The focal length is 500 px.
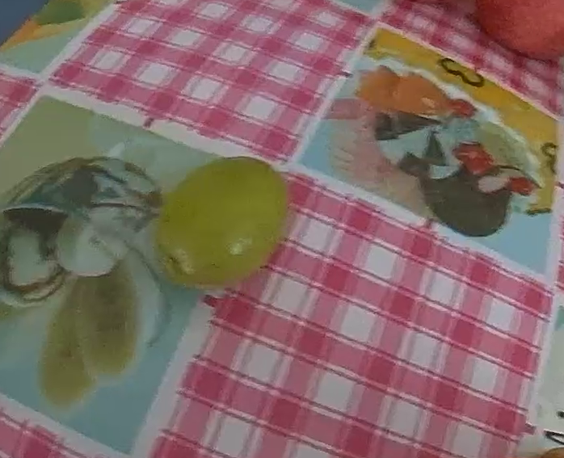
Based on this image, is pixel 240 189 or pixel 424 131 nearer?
pixel 240 189

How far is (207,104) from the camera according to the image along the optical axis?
0.208 m

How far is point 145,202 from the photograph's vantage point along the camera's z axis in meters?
0.183

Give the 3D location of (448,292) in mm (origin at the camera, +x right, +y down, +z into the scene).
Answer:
(63, 23, 181)

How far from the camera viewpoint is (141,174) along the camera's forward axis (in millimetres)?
189

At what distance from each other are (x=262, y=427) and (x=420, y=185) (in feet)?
0.384

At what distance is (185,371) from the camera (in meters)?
0.154

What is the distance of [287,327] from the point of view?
0.546 ft

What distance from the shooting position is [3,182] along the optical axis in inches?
7.09

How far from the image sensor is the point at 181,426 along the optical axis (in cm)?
14.5

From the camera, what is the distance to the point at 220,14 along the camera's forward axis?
23.9cm

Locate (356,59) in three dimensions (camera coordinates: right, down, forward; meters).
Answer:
(0.034, -0.085, 0.236)

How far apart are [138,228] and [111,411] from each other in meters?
0.066

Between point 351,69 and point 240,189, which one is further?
point 351,69

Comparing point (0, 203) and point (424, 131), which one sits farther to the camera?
point (424, 131)

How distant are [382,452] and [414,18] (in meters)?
0.242

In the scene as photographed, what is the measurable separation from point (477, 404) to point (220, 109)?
157mm

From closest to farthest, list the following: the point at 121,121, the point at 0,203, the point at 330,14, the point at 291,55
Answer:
the point at 0,203 < the point at 121,121 < the point at 291,55 < the point at 330,14

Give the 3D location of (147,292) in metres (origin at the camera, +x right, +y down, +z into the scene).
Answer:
(-0.047, 0.020, 0.166)

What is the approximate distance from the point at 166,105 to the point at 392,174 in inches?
3.94

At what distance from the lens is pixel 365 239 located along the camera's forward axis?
0.187 m

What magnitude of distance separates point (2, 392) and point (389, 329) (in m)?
0.138

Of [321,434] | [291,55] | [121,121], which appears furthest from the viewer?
[291,55]
